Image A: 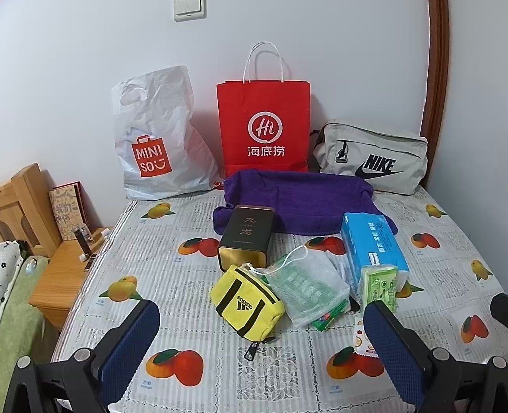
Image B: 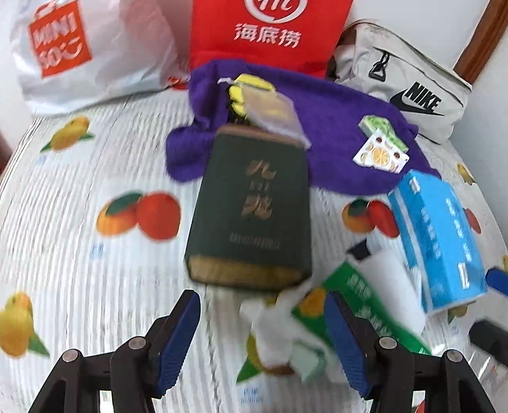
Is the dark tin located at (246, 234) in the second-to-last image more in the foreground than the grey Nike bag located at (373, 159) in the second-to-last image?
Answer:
yes
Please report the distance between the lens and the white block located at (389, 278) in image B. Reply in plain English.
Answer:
I'd say 15.8 centimetres.
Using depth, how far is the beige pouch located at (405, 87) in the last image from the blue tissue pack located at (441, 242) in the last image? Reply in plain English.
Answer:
My estimate is 32.1 centimetres.
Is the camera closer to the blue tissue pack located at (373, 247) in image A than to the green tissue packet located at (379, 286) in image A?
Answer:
no
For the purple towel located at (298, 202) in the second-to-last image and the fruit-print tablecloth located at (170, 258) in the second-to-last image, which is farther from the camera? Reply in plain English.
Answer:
That would be the purple towel.
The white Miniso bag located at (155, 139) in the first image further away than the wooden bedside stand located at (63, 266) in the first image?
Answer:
no
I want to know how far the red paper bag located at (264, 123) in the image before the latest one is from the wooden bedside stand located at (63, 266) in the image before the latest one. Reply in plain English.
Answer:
About 80.1 centimetres.
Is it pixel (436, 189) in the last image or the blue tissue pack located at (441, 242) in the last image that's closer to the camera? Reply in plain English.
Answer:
The blue tissue pack located at (441, 242) in the last image is the nearer one.
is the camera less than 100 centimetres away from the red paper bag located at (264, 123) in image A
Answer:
yes
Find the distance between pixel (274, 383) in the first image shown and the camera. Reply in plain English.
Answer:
Approximately 24.3 centimetres.
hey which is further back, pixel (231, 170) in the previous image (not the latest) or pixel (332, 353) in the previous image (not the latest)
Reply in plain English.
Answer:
Pixel (231, 170) in the previous image (not the latest) is more distant.
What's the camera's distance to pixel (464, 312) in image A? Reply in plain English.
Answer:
It's roughly 28.4 centimetres from the lens.
